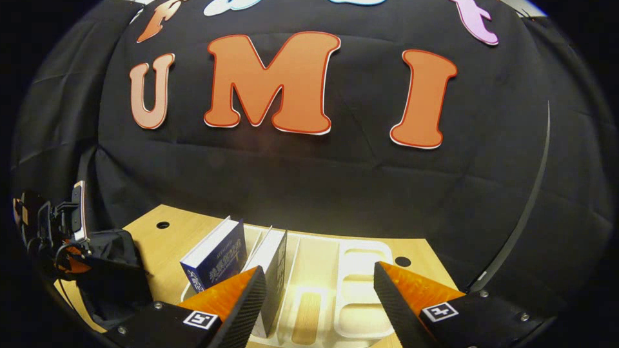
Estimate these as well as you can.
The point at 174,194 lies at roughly 69.6 cm from the camera.
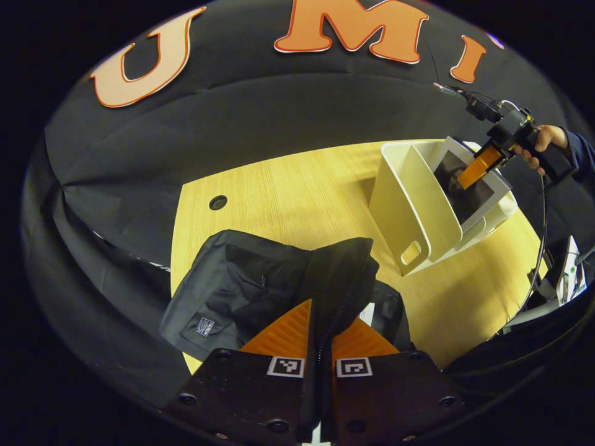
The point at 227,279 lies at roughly 34.1 cm from the camera.
